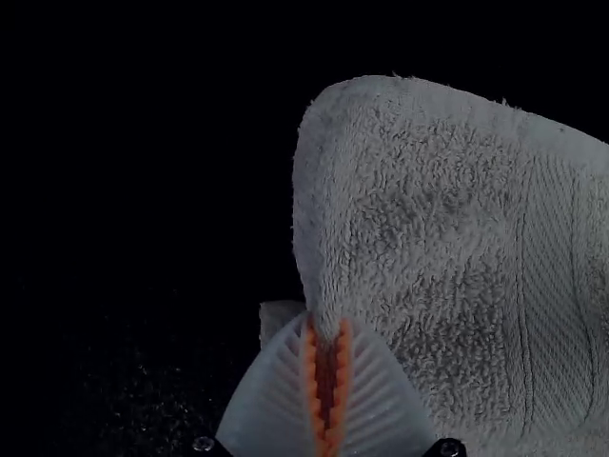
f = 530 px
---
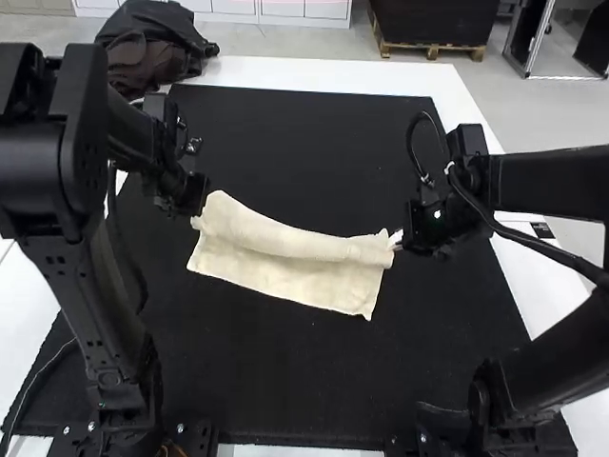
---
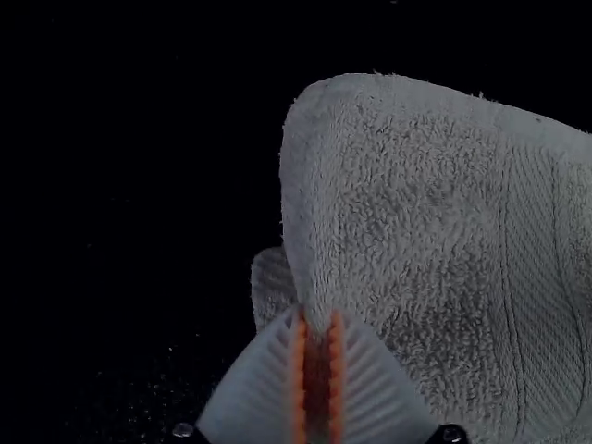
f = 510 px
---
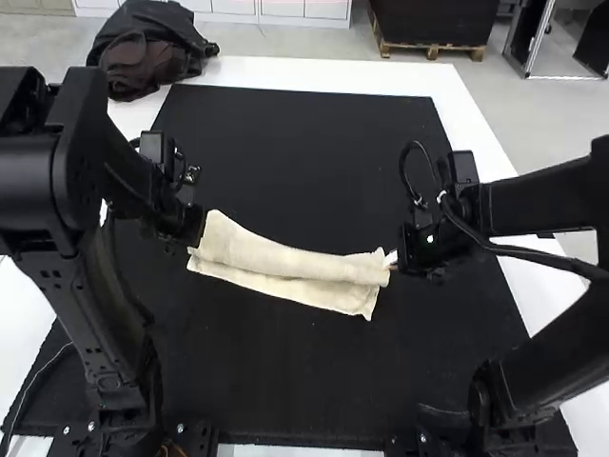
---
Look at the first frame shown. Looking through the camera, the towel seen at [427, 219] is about 0.15 metres away.
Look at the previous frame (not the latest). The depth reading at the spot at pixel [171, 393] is 0.15 metres.
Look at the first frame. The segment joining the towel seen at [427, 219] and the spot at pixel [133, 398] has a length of 0.13 metres.
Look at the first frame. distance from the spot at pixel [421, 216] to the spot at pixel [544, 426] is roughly 0.09 metres
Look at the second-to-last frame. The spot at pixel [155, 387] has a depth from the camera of 0.15 metres.
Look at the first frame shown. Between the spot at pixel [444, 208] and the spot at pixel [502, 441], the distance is 0.08 metres.
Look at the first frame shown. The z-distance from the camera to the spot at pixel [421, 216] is 0.15 metres.
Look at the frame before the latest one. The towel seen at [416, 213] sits 0.15 metres from the camera.
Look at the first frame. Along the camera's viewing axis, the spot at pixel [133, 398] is 0.18 metres out.
